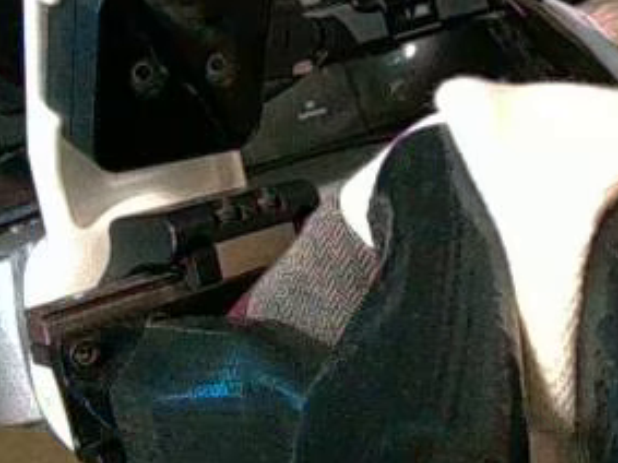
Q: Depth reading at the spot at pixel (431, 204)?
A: 3.1 in
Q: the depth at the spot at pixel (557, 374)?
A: 2.8 in
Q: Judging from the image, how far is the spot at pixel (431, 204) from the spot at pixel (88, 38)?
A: 4.5 in
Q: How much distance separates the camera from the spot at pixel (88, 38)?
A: 6.9 in
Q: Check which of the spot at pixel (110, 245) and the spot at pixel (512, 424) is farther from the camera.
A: the spot at pixel (110, 245)
